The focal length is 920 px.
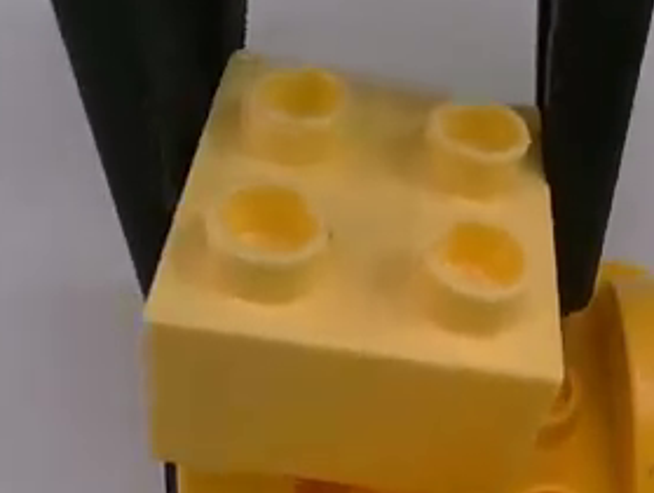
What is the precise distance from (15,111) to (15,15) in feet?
0.110

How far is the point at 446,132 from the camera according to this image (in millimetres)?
89

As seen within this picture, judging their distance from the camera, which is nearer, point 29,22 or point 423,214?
point 423,214

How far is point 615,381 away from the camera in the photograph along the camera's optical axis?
8.8 cm

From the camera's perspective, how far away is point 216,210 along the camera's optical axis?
7.9cm

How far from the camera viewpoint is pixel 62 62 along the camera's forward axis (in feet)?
0.624

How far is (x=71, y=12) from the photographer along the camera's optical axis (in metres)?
0.089

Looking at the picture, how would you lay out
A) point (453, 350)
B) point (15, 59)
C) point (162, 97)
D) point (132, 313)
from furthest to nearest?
point (15, 59)
point (132, 313)
point (162, 97)
point (453, 350)

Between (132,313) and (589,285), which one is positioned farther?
(132,313)

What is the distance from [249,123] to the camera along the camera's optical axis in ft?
0.290

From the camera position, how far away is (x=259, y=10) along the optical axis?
201mm

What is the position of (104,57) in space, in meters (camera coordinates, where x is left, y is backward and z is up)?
(0.020, -0.091, 0.017)

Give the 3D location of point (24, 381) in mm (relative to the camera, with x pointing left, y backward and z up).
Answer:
(42, -135, -19)

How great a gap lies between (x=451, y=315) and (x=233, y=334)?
0.017 metres

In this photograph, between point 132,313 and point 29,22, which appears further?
point 29,22

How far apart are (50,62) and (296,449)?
133 millimetres

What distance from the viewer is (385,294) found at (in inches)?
3.03

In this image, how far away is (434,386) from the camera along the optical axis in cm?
7.1

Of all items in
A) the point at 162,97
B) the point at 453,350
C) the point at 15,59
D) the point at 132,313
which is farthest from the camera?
the point at 15,59

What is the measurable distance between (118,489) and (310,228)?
0.058 metres

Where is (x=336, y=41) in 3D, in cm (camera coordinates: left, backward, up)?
(-0.3, -19.2, 4.2)

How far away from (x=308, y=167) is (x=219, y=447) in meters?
0.027
